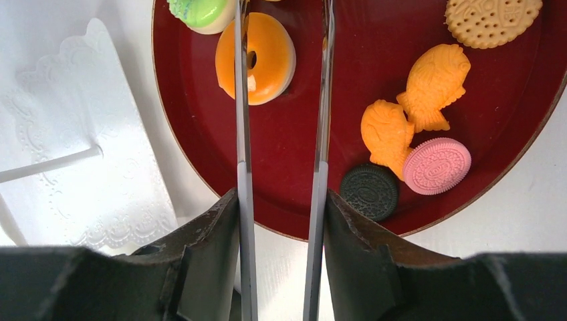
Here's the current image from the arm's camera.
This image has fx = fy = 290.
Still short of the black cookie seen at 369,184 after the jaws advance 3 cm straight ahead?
yes
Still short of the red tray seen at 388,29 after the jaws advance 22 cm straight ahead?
no
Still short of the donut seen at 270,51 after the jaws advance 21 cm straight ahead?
no
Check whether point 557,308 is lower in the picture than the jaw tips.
yes
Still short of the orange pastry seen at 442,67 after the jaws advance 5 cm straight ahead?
yes
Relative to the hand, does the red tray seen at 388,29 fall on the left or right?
right
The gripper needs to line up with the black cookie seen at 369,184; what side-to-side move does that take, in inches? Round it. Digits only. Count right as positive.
3
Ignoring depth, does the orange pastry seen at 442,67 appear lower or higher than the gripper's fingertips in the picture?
higher
